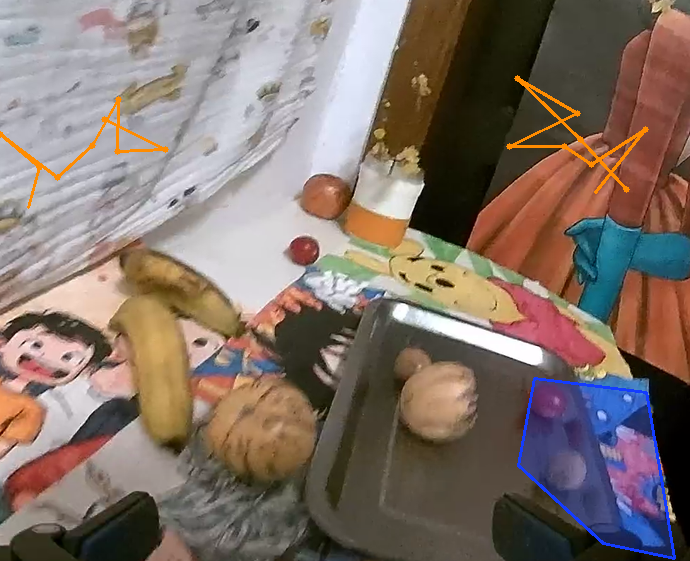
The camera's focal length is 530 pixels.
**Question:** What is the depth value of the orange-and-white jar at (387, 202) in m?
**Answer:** 0.65 meters

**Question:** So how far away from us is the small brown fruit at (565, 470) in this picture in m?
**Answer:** 0.31 meters

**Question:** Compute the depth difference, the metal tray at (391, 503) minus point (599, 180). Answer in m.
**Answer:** -0.58 meters

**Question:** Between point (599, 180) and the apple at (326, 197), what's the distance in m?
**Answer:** 0.51 meters

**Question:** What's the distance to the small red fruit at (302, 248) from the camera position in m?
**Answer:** 0.55 meters

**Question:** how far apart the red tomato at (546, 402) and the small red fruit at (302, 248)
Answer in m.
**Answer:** 0.29 meters

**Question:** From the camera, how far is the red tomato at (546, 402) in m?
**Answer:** 0.40 meters

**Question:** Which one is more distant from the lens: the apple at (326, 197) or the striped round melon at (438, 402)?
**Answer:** the apple

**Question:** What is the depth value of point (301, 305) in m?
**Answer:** 0.47 meters

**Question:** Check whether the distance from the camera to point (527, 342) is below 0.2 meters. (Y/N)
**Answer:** N

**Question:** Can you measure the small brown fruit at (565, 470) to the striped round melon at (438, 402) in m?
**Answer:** 0.10 meters

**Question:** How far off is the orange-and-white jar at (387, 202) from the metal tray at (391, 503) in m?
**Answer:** 0.44 meters

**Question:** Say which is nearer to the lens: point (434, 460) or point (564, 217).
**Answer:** point (434, 460)

